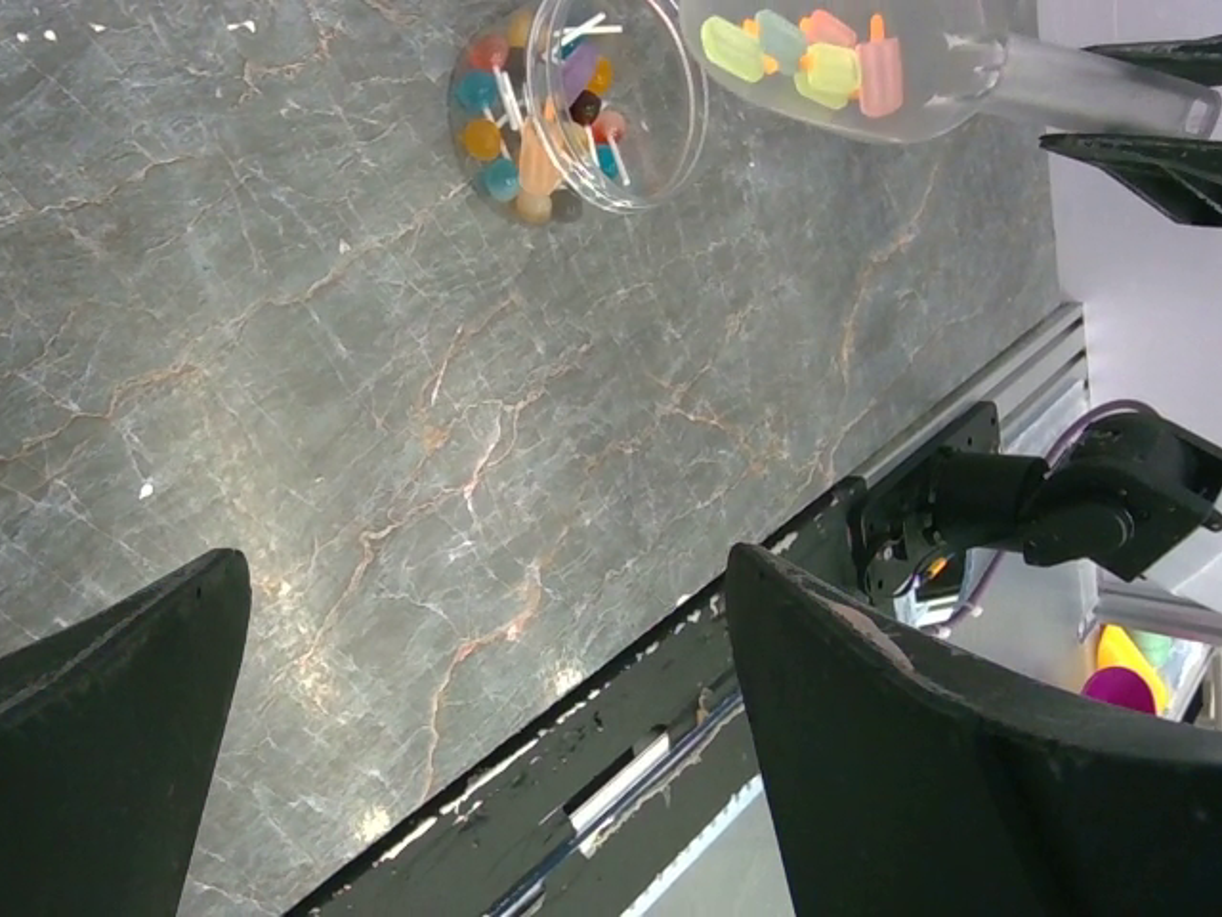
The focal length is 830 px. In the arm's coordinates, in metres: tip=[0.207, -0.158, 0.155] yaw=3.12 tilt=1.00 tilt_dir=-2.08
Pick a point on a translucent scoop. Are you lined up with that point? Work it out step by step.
Translucent scoop: at (877, 67)
Where the gripper would land if it went straight down: (220, 504)
Gap right in the picture ≈ 0.189 m
Gap up in the picture ≈ 0.146 m
Picture right, in the arm's axes = (cos(yaw), sin(yaw)) = (cos(3.12), sin(3.12)) = (-1.000, 0.022)
Picture up, in the arm's axes = (-sin(yaw), cos(yaw)) = (-0.022, -1.000)
Move = gap right × picture right + gap up × picture up = 0.189 × (-1.000, 0.022) + 0.146 × (-0.022, -1.000) = (-0.192, -0.142) m
New position = tip + move = (0.207, -0.158) + (-0.192, -0.142) = (0.015, -0.300) m
Distance to move = √((-0.192)² + (-0.142)²) = 0.239 m
Lined up (within 0.02 m)? 0.239 ≥ 0.02, so no
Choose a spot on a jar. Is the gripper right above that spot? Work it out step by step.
Jar: at (579, 81)
Where the gripper would land if it went straight down: (220, 504)
Gap right in the picture ≈ 0.135 m
Gap up in the picture ≈ 0.159 m
Picture right, in the arm's axes = (cos(yaw), sin(yaw)) = (cos(3.12), sin(3.12)) = (-1.000, 0.022)
Picture up, in the arm's axes = (-sin(yaw), cos(yaw)) = (-0.022, -1.000)
Move = gap right × picture right + gap up × picture up = 0.135 × (-1.000, 0.022) + 0.159 × (-0.022, -1.000) = (-0.138, -0.156) m
New position = tip + move = (0.207, -0.158) + (-0.138, -0.156) = (0.069, -0.314) m
Distance to move = √((-0.138)² + (-0.156)²) = 0.208 m
Lined up (within 0.02 m)? 0.208 ≥ 0.02, so no
